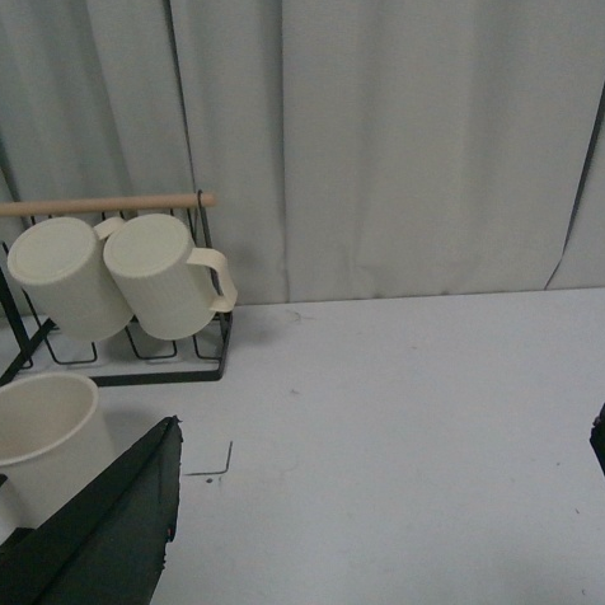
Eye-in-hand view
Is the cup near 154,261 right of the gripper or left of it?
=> Left.
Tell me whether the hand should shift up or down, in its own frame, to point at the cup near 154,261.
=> You'd move down.
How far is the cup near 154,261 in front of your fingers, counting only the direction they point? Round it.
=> 31 cm ahead.
